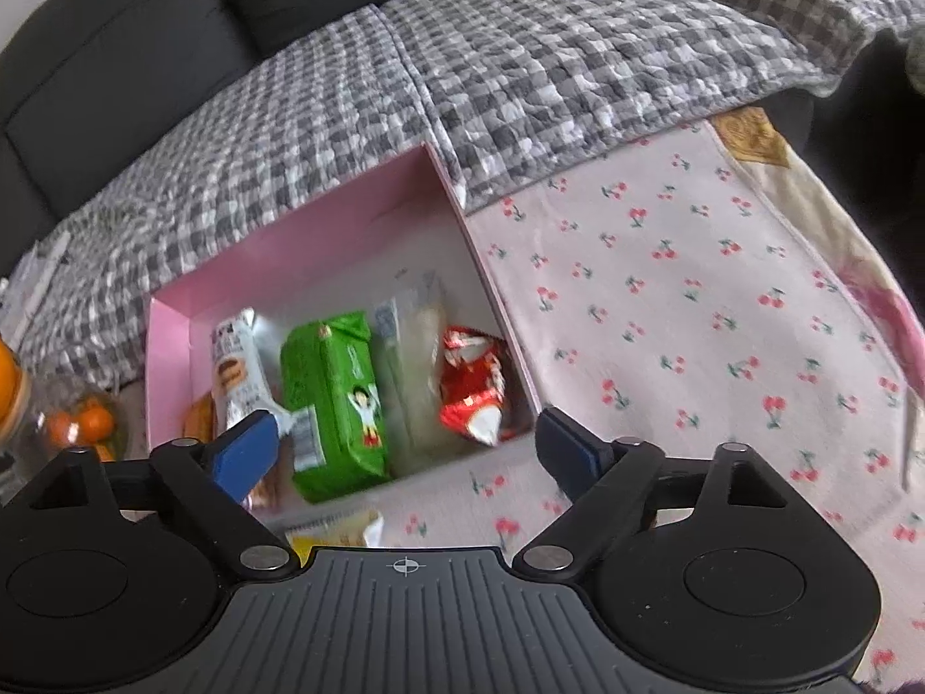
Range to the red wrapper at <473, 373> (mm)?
Maybe 232mm.
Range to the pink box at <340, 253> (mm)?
Maybe 347mm.
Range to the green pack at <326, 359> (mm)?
Maybe 261mm.
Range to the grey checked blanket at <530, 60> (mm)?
Maybe 344mm.
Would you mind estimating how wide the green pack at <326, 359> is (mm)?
About 48mm, judging by the image.
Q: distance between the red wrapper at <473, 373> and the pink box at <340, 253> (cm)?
Approximately 15.6cm.
